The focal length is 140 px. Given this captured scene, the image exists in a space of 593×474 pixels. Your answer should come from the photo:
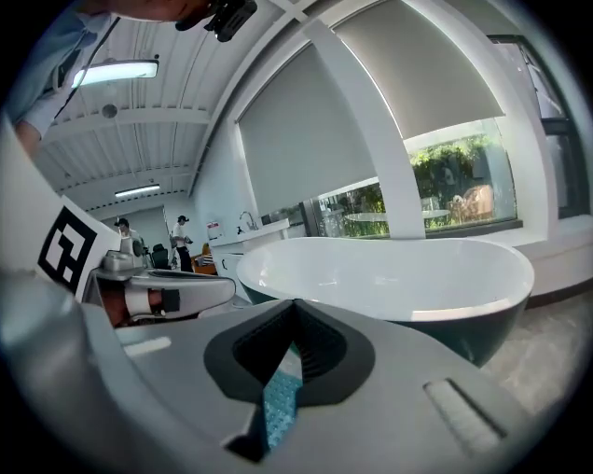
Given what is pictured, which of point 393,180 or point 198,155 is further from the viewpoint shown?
point 198,155

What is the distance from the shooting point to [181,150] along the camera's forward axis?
231.1 cm

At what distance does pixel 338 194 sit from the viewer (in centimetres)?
130.2

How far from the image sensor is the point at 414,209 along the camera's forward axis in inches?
24.97

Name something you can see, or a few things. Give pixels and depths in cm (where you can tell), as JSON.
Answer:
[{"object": "mat", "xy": [277, 409]}, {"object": "tub", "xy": [398, 278], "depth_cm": 68.9}]

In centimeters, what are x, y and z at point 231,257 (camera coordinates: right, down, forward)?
(-61.0, 20.0, 124.2)

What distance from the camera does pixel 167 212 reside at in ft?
12.695

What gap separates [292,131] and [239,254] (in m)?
1.284

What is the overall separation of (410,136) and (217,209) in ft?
10.122

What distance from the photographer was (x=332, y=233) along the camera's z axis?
1.475 metres

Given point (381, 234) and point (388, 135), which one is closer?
point (388, 135)

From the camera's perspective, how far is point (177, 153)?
2339 mm

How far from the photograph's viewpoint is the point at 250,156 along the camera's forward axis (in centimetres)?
175.1

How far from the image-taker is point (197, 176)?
11.011ft

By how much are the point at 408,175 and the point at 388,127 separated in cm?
30.6

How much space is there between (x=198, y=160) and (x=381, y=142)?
3707 mm

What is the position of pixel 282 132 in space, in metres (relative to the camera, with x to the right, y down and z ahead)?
(-0.152, -1.115, 1.284)

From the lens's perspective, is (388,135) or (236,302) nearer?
(388,135)
